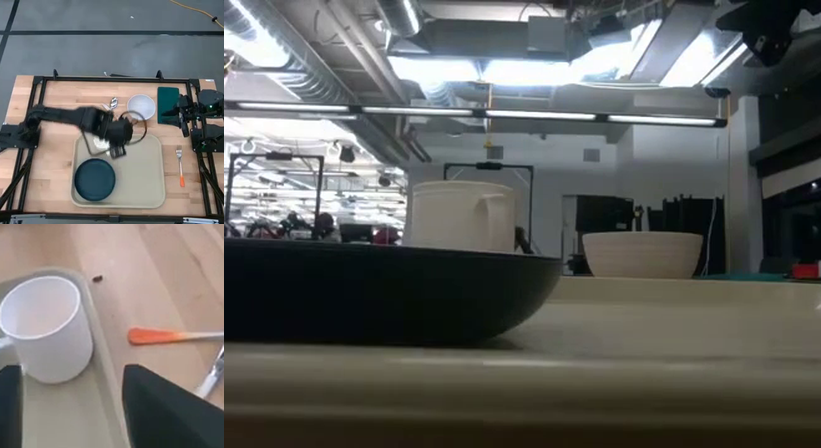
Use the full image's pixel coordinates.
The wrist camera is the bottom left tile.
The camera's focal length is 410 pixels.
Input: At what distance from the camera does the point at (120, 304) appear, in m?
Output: I'd say 0.523 meters.
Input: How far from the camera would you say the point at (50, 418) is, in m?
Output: It's roughly 0.425 meters from the lens.
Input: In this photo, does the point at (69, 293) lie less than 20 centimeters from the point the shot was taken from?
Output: no
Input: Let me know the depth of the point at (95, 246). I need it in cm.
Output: 60.9 centimeters.
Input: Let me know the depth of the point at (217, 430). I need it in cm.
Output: It's 7.4 centimeters away.
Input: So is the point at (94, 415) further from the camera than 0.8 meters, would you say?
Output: no
